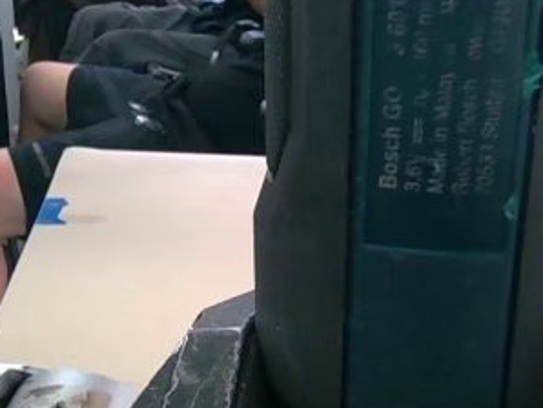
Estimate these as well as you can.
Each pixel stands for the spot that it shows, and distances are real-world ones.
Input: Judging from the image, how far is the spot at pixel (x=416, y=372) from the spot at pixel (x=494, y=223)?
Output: about 1.6 centimetres
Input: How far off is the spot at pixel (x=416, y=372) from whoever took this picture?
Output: about 6.5 centimetres
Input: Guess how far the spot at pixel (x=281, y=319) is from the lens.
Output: about 7.2 centimetres
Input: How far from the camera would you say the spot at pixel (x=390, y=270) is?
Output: about 6.3 centimetres
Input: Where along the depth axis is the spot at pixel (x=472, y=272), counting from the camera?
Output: about 6.2 centimetres
